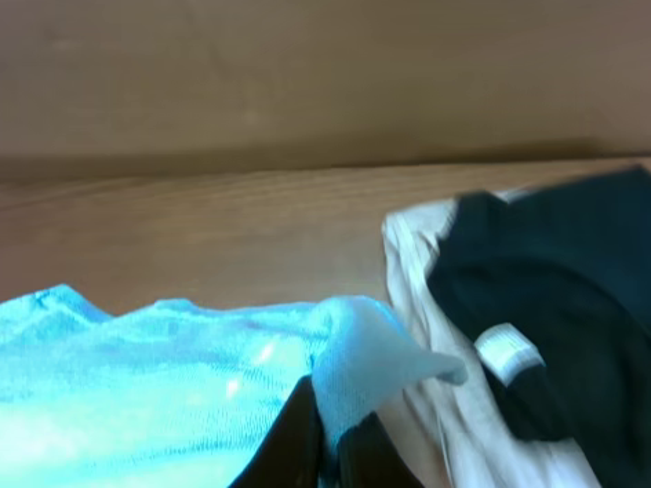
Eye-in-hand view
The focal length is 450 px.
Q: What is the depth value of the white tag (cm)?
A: 28.3
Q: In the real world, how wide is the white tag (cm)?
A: 3.2
